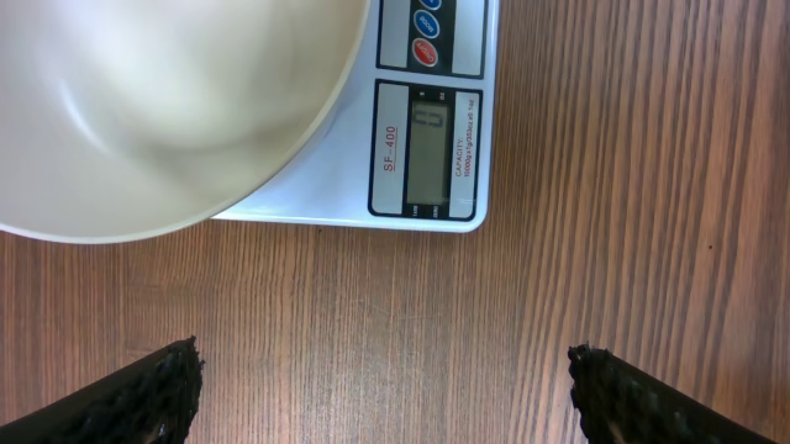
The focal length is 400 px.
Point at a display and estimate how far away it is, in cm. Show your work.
Position in the image: (426, 186)
Edges: (427, 102), (427, 204)
Size in pixels = 204 - 102 = 102 px
Physical size ~ 5.1 cm
Depth = focal length * physical size / size in pixels = 400 * 5.1 / 102 = 20.0 cm
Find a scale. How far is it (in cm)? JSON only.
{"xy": [390, 168], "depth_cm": 20.1}
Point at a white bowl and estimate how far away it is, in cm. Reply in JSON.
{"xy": [168, 94], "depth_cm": 17.9}
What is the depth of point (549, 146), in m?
0.22
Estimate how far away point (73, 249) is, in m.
0.22
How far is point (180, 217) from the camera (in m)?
0.12
